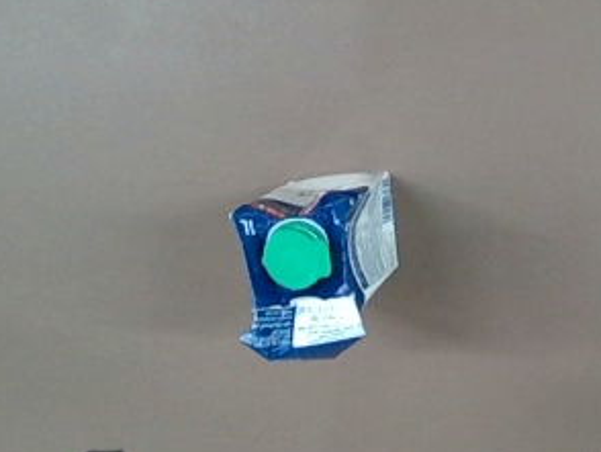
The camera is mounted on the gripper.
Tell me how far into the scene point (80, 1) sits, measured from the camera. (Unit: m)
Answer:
0.591 meters
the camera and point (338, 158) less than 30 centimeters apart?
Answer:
No
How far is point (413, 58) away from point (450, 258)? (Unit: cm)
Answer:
14.5 centimeters
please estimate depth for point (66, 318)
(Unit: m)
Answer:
0.629 meters
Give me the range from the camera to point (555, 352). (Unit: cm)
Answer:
55.7 centimeters
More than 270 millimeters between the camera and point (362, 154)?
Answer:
Yes
